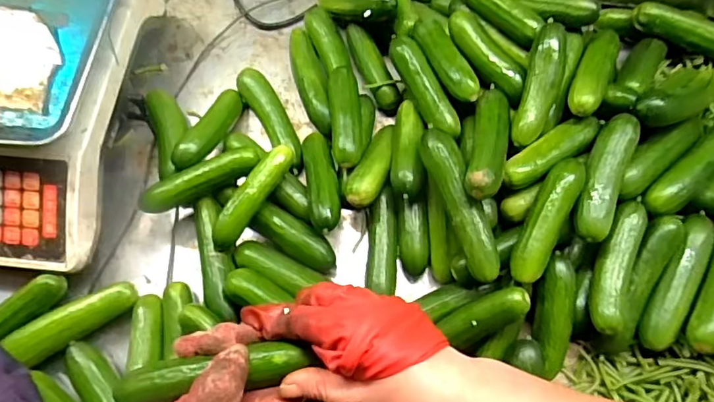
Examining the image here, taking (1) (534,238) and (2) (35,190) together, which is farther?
(2) (35,190)

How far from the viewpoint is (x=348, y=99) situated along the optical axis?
0.49 metres

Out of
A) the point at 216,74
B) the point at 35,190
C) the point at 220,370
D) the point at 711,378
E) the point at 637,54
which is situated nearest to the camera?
the point at 220,370

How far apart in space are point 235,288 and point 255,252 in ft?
0.15

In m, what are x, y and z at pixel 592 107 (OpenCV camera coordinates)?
(0.193, -0.076, 0.420)

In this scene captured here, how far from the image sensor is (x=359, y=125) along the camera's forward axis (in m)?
0.49

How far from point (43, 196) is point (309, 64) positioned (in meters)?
0.28

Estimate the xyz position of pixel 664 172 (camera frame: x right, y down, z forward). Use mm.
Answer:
(266, -24, 443)

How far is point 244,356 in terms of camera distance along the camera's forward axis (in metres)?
0.32

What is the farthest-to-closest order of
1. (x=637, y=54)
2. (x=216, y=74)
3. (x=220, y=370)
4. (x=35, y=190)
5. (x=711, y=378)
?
(x=216, y=74) > (x=637, y=54) > (x=35, y=190) > (x=711, y=378) > (x=220, y=370)

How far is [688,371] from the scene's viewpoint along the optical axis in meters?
0.41

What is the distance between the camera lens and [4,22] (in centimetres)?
48.7

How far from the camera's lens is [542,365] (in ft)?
1.34

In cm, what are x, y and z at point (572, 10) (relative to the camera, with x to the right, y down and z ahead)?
(18.9, -16.7, 44.9)

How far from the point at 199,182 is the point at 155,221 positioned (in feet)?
0.28

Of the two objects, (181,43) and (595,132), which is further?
(181,43)

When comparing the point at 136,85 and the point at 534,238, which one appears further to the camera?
the point at 136,85

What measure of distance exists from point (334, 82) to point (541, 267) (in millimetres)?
257

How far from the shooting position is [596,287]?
0.42 m

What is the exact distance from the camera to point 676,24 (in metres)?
0.50

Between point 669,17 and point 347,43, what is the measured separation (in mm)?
320

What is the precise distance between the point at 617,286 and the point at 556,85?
0.17 meters

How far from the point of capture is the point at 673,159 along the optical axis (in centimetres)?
44.5
